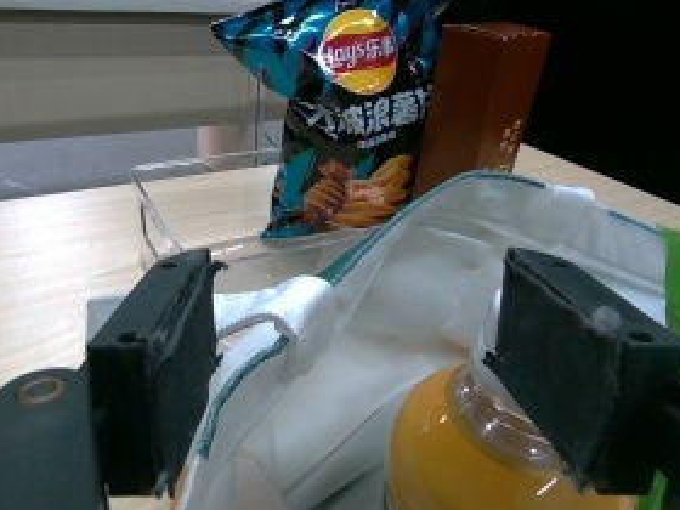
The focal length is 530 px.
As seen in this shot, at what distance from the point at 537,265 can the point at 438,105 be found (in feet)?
0.973

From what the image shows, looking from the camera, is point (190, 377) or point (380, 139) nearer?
point (190, 377)

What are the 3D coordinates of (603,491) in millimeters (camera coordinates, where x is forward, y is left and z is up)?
(76, -37, -33)

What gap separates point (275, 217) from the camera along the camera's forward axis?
448 mm

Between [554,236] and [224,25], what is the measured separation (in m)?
0.265

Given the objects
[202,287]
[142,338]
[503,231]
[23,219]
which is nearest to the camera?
[142,338]

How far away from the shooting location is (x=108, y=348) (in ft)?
0.217

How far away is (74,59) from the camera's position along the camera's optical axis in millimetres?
1405

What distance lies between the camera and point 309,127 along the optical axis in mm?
382

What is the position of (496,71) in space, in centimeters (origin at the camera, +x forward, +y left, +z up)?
(32.5, -9.5, 11.2)

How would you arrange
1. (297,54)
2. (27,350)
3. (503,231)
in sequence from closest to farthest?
(503,231) < (27,350) < (297,54)

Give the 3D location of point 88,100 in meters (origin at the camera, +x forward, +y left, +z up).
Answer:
(1.480, 0.727, 0.446)

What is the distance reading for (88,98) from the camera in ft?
4.847

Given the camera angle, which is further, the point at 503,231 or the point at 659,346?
the point at 503,231

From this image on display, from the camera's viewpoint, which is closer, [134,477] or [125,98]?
[134,477]

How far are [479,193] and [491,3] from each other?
4.429 ft

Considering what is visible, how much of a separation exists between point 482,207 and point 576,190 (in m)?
0.051

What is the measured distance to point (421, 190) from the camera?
1.338 feet

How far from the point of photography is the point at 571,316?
0.080 metres

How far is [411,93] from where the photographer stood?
0.380 metres

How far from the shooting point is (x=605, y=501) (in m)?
0.106

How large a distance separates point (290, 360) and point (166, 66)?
62.90 inches

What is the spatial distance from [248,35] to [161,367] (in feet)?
1.127
